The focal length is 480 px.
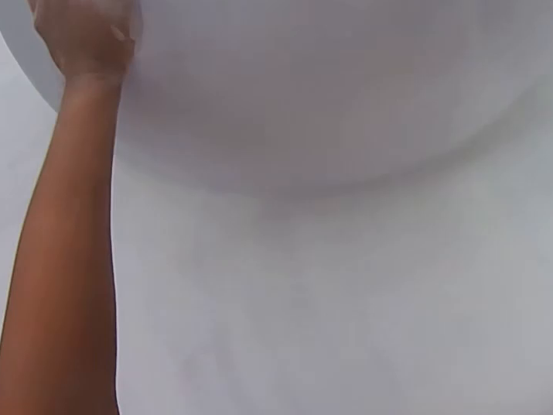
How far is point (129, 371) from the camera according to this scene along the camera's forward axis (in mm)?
548

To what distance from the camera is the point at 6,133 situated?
81.2 centimetres

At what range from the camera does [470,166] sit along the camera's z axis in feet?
1.615

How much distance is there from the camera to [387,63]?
0.387 metres

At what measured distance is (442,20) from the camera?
1.117ft

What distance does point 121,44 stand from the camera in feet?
1.061

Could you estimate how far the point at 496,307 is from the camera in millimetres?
511

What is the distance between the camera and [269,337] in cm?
53.6
